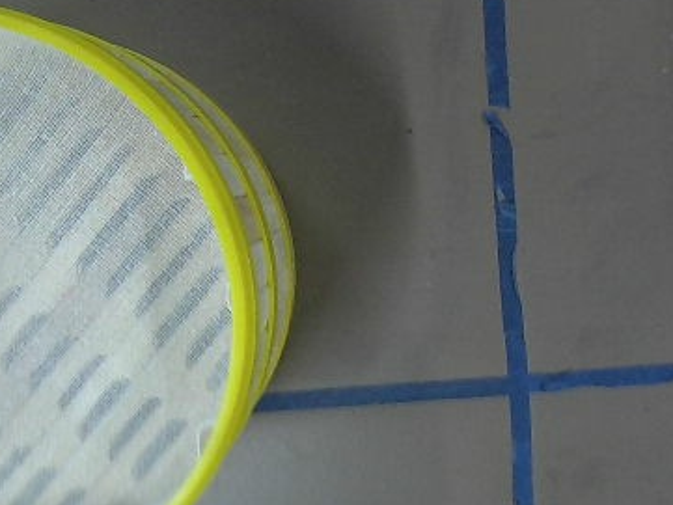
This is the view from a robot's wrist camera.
Behind the steamer located at x=239, y=256, at a greater camera distance, sits the spot at pixel x=603, y=183, by 0.11m.
Behind the spot at pixel x=204, y=382, at a greater camera distance, sits the spot at pixel x=323, y=390, by 0.08m.
Behind the spot at pixel x=60, y=69, at a greater camera distance, sits the spot at pixel x=535, y=341, by 0.09m.
In camera coordinates, the spot at pixel x=198, y=343 has a depth of 0.34m.
